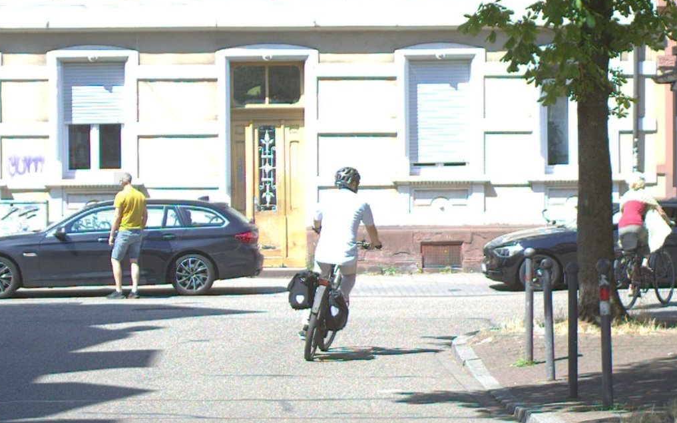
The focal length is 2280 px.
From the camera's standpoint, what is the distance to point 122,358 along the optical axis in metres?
22.3

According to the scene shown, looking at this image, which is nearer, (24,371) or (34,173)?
(24,371)

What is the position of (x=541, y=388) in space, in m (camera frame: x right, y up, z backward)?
(1.64, -1.43, -18.44)

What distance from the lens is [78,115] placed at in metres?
39.5

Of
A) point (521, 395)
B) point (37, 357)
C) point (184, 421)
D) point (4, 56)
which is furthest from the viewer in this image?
point (4, 56)

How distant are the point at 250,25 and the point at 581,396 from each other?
22.4 meters

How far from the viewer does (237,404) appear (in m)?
17.3

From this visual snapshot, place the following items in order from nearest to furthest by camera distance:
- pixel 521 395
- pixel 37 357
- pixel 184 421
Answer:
pixel 184 421 → pixel 521 395 → pixel 37 357

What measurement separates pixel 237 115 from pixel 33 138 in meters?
3.55

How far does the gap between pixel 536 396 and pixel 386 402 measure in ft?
4.16

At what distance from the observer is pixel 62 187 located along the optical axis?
39.6m

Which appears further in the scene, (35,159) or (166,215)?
(35,159)

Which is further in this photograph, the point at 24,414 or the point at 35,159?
the point at 35,159

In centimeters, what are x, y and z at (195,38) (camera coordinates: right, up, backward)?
(-248, 297, -3957)

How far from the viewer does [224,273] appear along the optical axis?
114 ft

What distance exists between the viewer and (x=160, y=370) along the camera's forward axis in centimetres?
2038

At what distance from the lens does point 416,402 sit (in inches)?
696

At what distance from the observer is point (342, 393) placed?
59.4 ft

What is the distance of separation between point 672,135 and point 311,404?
23382 mm

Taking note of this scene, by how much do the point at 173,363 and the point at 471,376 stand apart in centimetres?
298

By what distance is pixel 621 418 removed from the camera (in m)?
15.3

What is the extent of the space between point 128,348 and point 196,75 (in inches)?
675

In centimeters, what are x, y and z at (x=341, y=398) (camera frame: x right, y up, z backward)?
(3, -146, -1793)
